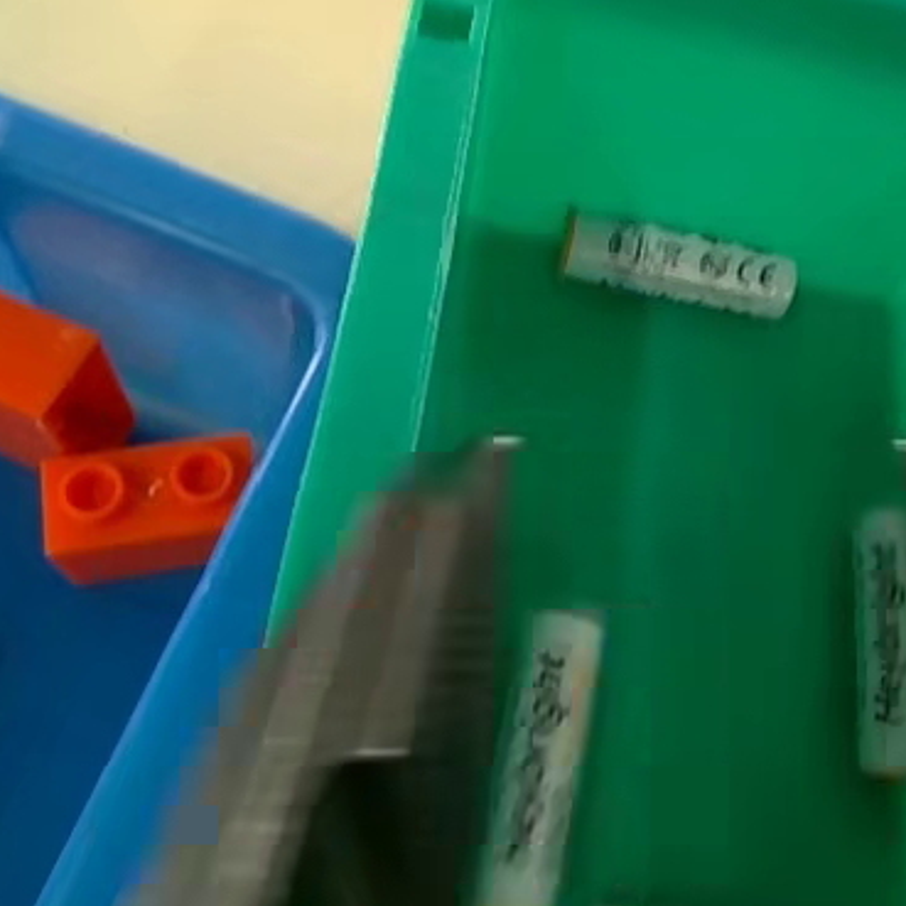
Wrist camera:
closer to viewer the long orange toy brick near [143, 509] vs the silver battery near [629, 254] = The long orange toy brick
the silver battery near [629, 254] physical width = 1.4 centimeters
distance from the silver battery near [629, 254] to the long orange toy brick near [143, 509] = 10.9 centimeters
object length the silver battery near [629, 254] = 5.2 centimeters
